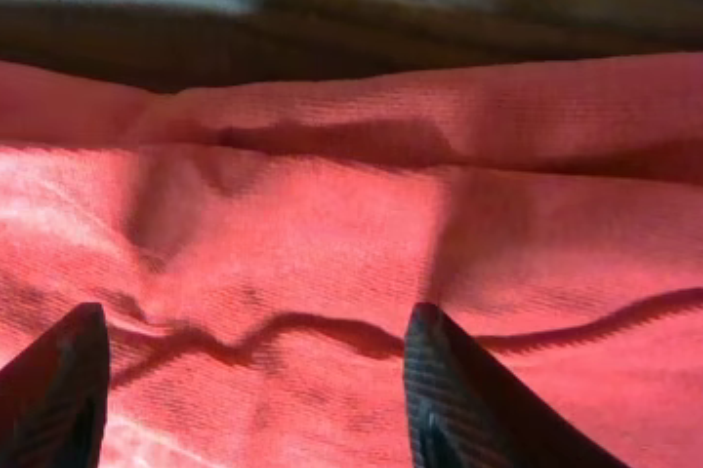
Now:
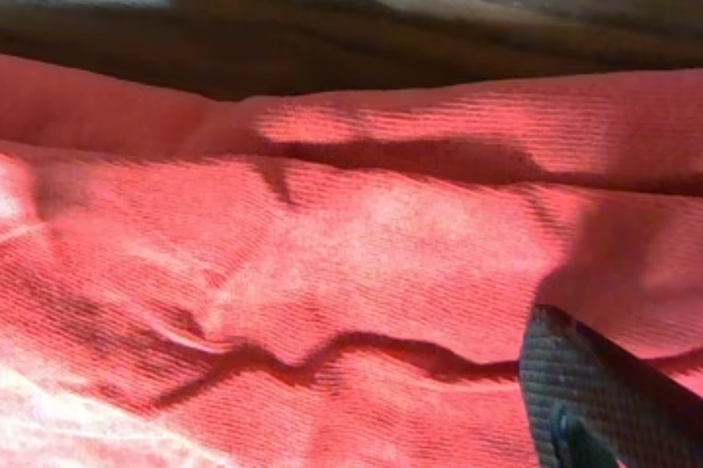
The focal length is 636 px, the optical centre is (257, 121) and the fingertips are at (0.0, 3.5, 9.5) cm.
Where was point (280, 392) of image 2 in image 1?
[220, 373]
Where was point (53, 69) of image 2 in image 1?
out of view
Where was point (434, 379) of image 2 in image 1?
[365, 356]
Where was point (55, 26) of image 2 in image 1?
out of view
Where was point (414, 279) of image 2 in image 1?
[345, 261]
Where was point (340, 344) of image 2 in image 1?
[277, 325]
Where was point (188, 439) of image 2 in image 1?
[132, 421]
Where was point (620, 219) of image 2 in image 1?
[528, 198]
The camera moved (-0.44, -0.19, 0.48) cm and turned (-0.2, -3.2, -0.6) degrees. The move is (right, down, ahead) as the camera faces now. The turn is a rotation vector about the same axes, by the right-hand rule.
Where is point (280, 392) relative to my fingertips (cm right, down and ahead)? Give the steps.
Same point in image 1: (220, 373)
Lens distortion: small
With the camera's turn undone = (220, 373) rotated by (0.2, 3.2, 0.6) degrees = (253, 370)
Disparity in x = 253 - 280 = -27 px
Pixels from centre = 253 - 257 = -4 px
Depth = (focal length · move right - pixels from centre · move ahead) / disparity = (636 · (-0.44) - (-4) · 0.48) / (-27) = (-279.84 - (-1.92)) / (-27) = -277.92 / (-27) = 10.3 cm
Right of the camera = (x - centre x) · depth / focal length = (280 - 257) · 10.3 / 636 = 0.4 cm
Down from the camera = (y - centre y) · depth / focal length = (392 - 121) · 10.3 / 636 = 4.4 cm
From the fingertips = (right, down, depth) - fingertips = (0.4, 4.4, 10.3) - (0.0, 3.5, 9.5) = (0.4, 0.9, 0.8) cm
If I closed now, would that point be between the fingertips? maybe
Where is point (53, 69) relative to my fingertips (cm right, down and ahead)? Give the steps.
Same point in image 1: out of view, so can't triangulate
Depth by eye ≈ 10.5 cm
Right of the camera = (x - centre x) · depth / focal length = (53 - 257) · 10.5 / 636 = -3.4 cm
Down from the camera = (y - centre y) · depth / focal length = (69 - 121) · 10.5 / 636 = -0.9 cm
From the fingertips = (right, down, depth) - fingertips = (-3.4, -0.9, 10.5) - (0.0, 3.5, 9.5) = (-3.4, -4.4, 1.0) cm
If I closed now, would that point be between the fingertips? no
